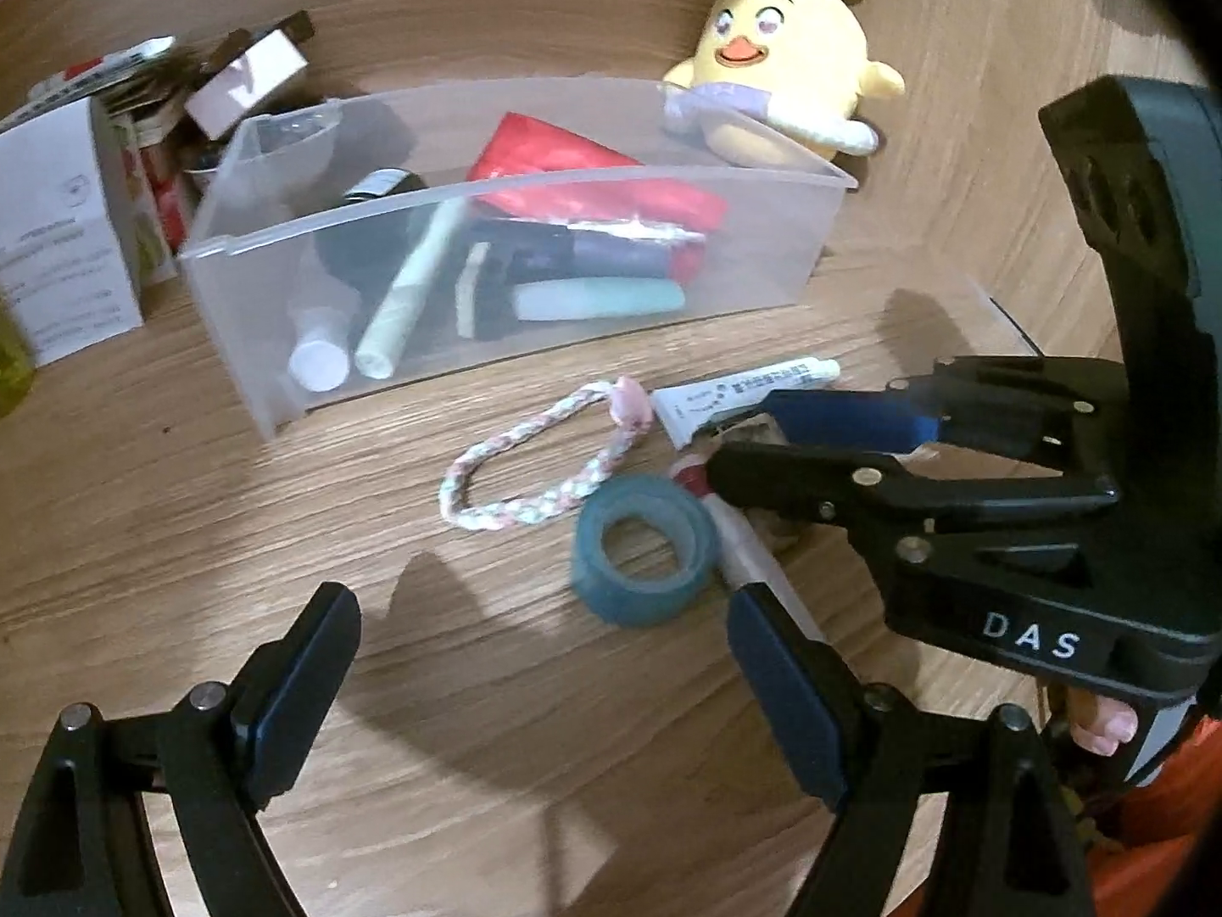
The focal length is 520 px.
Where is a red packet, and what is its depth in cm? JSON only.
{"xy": [522, 148], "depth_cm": 23.6}
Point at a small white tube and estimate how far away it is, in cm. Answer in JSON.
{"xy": [390, 327], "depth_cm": 16.3}
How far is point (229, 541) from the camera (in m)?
0.143
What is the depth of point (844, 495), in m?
0.106
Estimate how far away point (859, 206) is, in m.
0.345
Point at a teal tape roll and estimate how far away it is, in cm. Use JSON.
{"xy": [621, 599], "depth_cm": 12.7}
